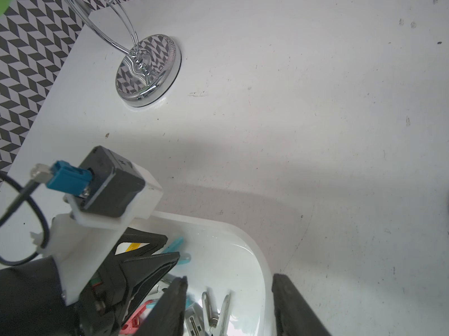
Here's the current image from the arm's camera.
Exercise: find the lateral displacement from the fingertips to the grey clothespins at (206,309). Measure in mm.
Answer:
Left: 12 mm
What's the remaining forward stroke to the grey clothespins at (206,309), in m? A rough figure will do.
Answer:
0.06 m
